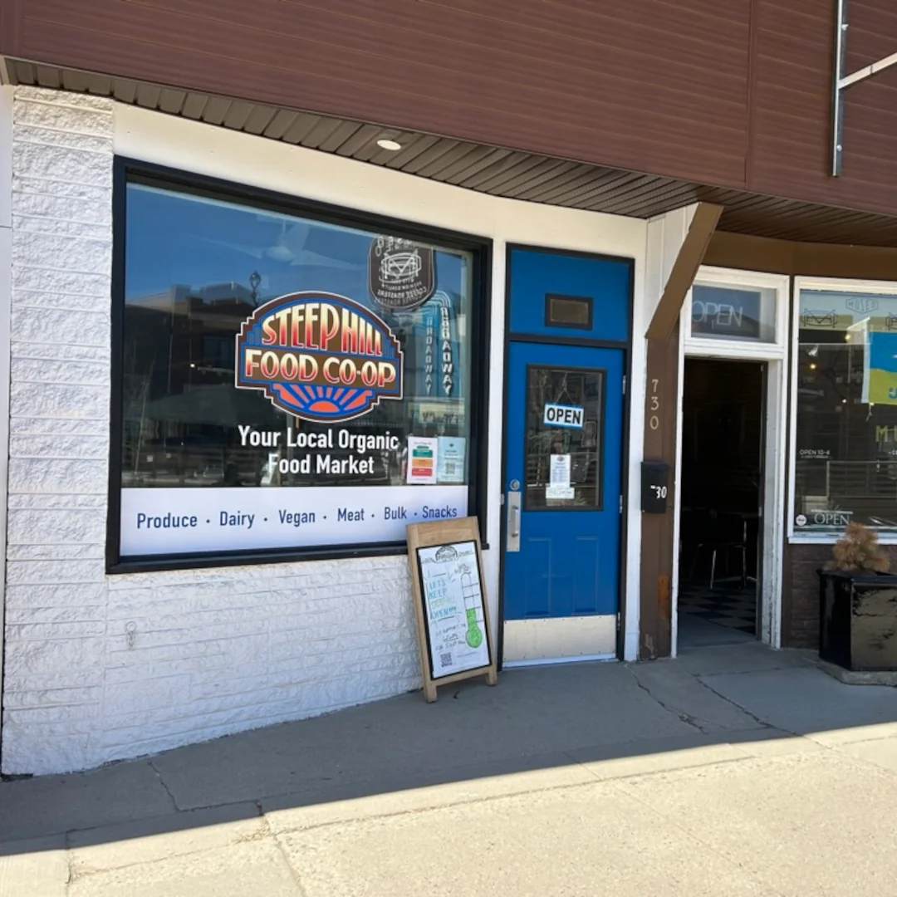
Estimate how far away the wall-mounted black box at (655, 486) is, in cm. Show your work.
Endpoints: (655, 460), (654, 514)
Real size ~ 39.0 cm
Size in pixels = sqrt((655 - 654)**2 + (514 - 460)**2) = 54 px
Focal length ~ 850 px
Distance from the camera = focal length * real size / size in pixels = 850 * 39.0 / 54 = 613.9 cm
